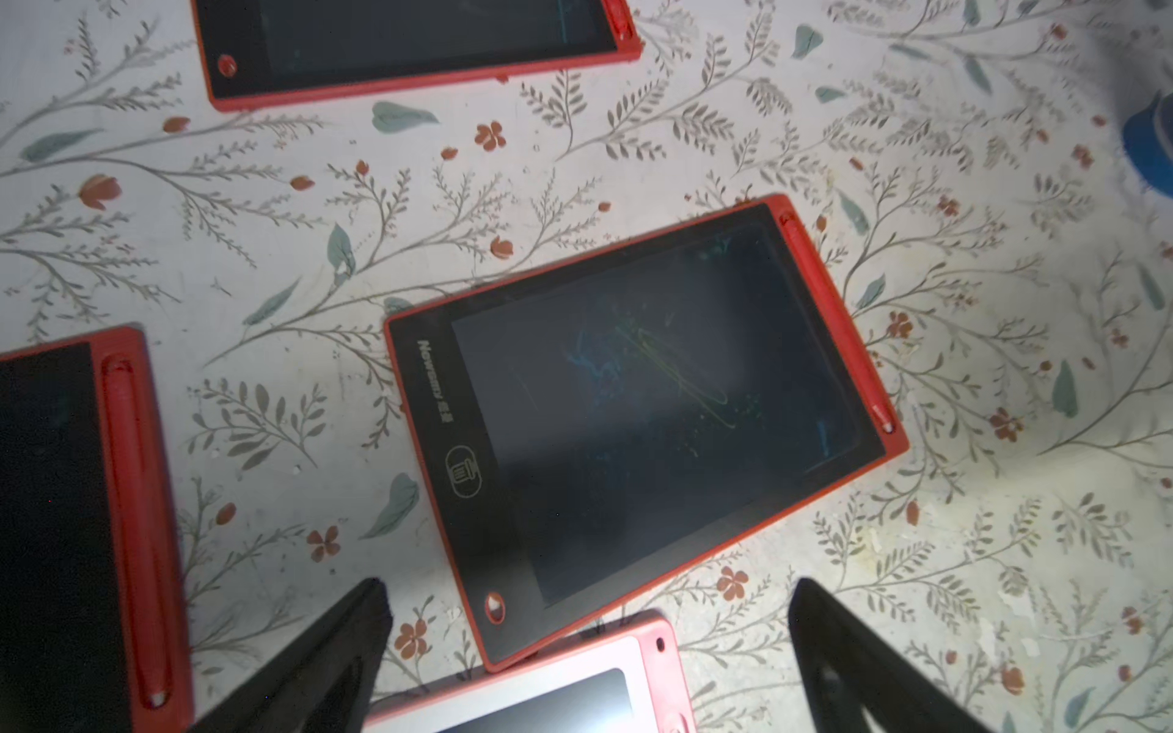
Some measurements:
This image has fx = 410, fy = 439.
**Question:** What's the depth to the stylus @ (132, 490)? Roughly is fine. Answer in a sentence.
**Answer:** From the viewpoint of this photo, the stylus @ (132, 490) is 15 centimetres away.

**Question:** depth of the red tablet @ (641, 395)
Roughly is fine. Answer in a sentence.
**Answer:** The red tablet @ (641, 395) has a depth from the camera of 19 centimetres.

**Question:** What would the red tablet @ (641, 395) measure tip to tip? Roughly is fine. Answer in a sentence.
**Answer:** The estimate for the length of the red tablet @ (641, 395) is 22 centimetres.

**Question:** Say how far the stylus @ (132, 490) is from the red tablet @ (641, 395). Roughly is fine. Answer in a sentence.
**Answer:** Going straight from the stylus @ (132, 490) to the red tablet @ (641, 395) covers 20 centimetres.

